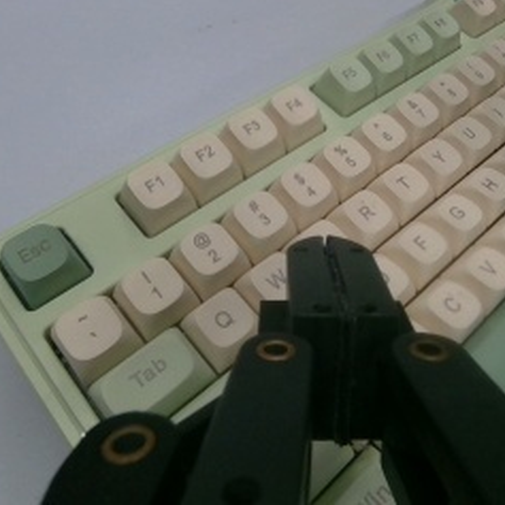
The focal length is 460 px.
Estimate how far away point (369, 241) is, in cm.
14.4
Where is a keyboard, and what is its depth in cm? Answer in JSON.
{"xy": [393, 152], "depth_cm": 15.9}
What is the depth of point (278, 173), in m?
0.156
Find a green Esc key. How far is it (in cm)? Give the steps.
Pixel: (41, 261)
Edge pixels: (22, 233), (61, 292)
Size in the image = √((61 − 22)² + (292 − 233)²) = 71 px
True size ≈ 1.9 cm
Distance from the camera = focal length × true size ÷ size in the image = 460 × 1.9 ÷ 71 = 12.3 cm
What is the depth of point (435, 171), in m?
0.158
